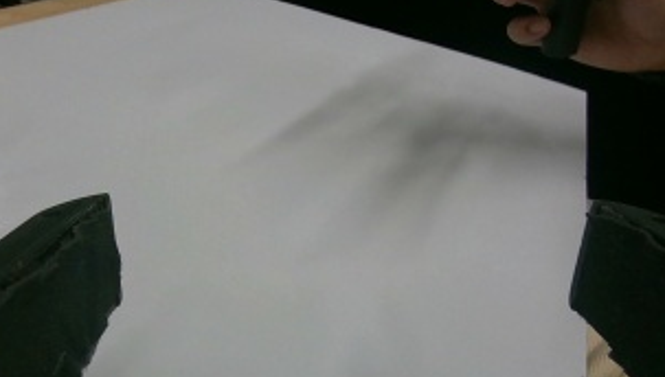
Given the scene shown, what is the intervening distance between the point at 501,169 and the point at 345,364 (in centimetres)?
22.1

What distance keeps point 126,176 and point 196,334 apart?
12.2cm

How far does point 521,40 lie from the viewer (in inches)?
13.39

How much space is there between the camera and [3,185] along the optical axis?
248 mm

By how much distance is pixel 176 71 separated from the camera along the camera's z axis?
40.2 centimetres

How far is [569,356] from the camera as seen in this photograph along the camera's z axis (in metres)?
0.224

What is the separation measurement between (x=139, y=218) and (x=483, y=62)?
1.465 feet

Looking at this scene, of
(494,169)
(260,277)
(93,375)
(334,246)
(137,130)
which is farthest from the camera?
(494,169)

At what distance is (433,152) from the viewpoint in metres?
0.365

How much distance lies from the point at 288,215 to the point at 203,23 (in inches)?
12.96

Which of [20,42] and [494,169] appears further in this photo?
[20,42]

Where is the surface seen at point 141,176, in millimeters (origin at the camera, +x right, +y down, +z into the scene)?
(-113, -7, 276)

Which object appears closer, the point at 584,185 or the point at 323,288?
the point at 323,288

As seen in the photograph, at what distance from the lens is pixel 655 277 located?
0.242 ft

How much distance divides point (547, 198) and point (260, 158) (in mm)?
200

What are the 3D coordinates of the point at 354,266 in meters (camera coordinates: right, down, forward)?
(0.011, 0.041, 0.248)

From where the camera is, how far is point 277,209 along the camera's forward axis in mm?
275

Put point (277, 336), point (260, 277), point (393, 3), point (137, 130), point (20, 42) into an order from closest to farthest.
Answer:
1. point (277, 336)
2. point (260, 277)
3. point (137, 130)
4. point (20, 42)
5. point (393, 3)

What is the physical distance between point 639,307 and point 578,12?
30.5 cm

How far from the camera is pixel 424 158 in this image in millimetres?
355

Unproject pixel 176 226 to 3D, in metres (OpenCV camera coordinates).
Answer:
(-0.083, 0.021, 0.247)

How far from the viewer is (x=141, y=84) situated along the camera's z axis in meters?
0.371

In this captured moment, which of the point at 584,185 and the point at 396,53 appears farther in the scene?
the point at 396,53
